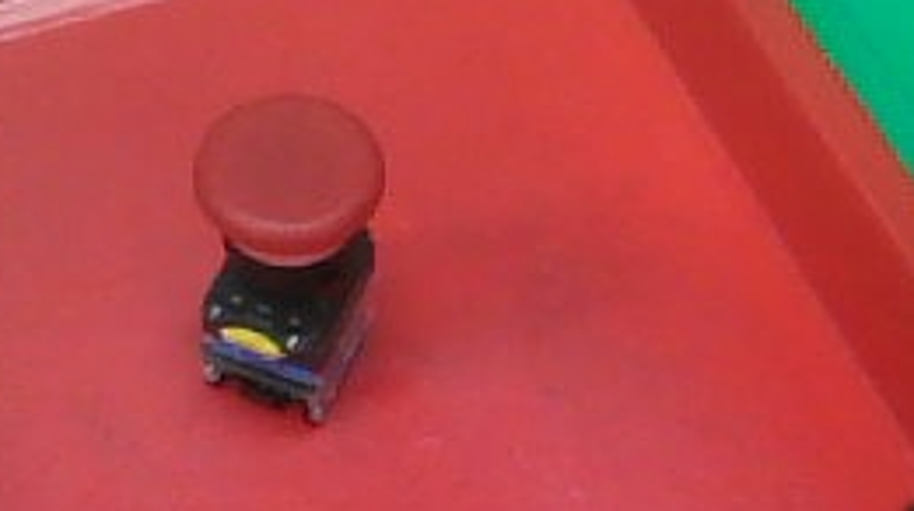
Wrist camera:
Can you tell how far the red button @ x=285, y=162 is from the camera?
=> It's about 34.2 centimetres away.
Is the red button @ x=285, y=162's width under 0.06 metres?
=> Yes
